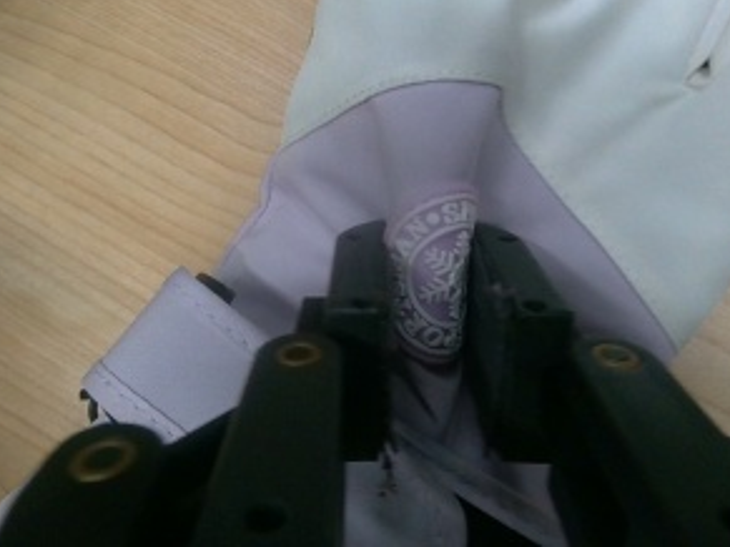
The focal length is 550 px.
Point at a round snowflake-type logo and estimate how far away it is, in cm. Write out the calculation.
Position in the image: (427, 239)
Edge pixels: (416, 355), (434, 198)
Apparent span = √((434 − 416)² + (355 − 198)²) = 158 px
True span ≈ 2.7 cm
Distance from the camera = focal length × true span / apparent span = 550 × 2.7 / 158 = 9.4 cm
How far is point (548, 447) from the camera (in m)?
0.075
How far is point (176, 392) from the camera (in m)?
0.093
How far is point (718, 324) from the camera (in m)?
0.149
